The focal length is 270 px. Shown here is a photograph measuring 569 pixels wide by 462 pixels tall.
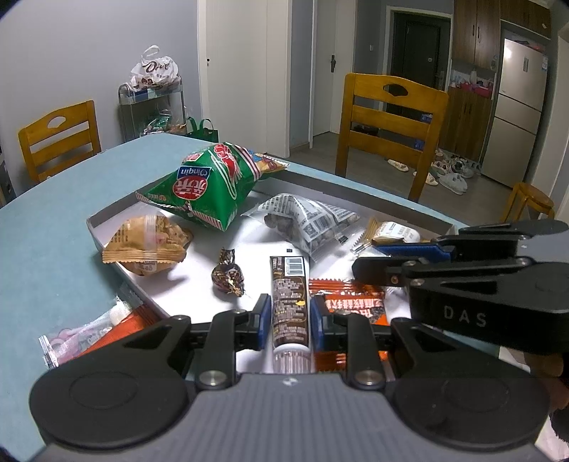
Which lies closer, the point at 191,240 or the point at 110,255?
the point at 110,255

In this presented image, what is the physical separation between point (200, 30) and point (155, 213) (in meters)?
1.680

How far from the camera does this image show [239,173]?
0.236 metres

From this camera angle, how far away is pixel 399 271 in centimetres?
13.1

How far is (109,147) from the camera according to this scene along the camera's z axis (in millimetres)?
1177

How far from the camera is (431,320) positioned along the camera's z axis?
3.75 inches

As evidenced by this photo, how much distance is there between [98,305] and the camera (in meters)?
0.172

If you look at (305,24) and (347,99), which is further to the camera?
(305,24)

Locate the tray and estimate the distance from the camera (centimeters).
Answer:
[107,216], 22.6 centimeters

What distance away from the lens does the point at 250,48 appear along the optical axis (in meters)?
1.740

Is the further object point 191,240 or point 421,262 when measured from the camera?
point 191,240

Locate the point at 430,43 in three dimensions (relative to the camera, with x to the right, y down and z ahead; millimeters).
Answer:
(1987, -2683, 2543)

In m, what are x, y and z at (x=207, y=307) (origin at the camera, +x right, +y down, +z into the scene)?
(-0.059, 0.052, 0.178)

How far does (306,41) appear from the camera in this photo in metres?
1.985

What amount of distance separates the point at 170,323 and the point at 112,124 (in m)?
1.543

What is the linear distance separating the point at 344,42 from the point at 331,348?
3.545 metres

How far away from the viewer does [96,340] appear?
0.138 meters

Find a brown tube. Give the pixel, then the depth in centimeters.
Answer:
(289,302), 16.1 centimeters

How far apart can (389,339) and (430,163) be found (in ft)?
3.078
